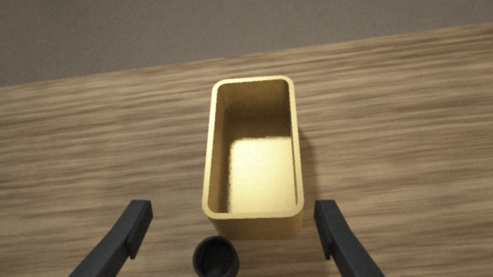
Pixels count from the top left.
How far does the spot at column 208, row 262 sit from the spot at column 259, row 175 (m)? 0.09
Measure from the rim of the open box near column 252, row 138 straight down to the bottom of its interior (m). 0.06
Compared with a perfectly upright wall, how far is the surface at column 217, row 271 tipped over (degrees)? 90
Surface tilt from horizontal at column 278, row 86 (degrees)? 90
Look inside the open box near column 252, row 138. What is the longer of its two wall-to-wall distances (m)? 0.13
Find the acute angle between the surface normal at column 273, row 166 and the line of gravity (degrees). 0
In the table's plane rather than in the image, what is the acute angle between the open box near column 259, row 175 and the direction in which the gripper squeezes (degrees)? 90
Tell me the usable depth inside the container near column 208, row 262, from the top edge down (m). 0.02
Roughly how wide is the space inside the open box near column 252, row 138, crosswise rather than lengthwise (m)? 0.07
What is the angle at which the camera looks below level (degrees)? 57
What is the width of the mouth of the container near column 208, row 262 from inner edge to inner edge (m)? 0.03
